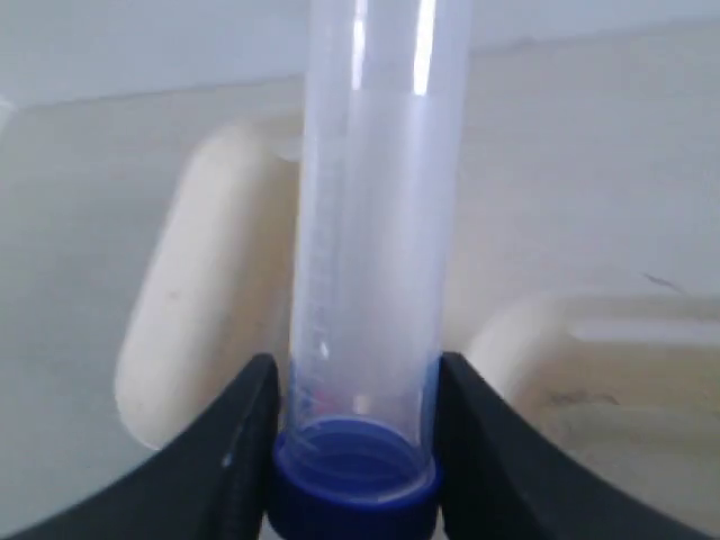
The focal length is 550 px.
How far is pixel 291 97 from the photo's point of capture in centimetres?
65.0

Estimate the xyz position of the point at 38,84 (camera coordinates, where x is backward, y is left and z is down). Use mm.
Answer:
(-791, 451, -229)

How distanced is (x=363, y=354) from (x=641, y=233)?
374 mm

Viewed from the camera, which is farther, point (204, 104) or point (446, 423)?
point (204, 104)

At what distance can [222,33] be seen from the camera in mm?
616

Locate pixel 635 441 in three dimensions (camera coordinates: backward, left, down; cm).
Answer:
(-35.5, -17.5, 12.3)

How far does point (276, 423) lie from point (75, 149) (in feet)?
2.62

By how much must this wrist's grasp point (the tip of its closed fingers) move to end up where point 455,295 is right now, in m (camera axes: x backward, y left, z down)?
(-0.331, -0.079, 0.008)

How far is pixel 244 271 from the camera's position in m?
0.46

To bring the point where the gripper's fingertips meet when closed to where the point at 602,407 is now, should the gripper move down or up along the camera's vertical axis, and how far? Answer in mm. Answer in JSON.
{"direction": "down", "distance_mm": 75}

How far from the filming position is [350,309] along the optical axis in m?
0.11

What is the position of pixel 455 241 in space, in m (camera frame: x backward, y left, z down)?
(-0.476, -0.083, -0.005)

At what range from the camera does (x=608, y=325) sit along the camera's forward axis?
0.30 m

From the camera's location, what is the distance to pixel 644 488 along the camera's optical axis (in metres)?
0.34

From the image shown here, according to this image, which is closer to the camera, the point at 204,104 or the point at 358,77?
the point at 358,77

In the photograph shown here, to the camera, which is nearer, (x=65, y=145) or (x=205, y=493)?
(x=205, y=493)

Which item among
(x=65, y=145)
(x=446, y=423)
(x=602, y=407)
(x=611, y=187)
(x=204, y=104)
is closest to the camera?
(x=446, y=423)

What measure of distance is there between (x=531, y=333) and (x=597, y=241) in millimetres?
169

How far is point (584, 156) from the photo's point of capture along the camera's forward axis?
46.7 cm

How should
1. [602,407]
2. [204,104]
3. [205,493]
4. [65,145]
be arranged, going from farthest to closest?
[65,145], [204,104], [602,407], [205,493]

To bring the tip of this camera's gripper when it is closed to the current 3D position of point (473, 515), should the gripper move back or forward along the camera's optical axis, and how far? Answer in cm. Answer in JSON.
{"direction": "back", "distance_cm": 3.4}

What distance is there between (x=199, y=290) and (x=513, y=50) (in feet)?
1.25

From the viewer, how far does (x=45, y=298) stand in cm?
65.6

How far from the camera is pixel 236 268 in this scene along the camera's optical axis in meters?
0.45

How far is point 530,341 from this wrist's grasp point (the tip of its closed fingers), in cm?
20.5

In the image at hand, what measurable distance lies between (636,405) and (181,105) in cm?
62.6
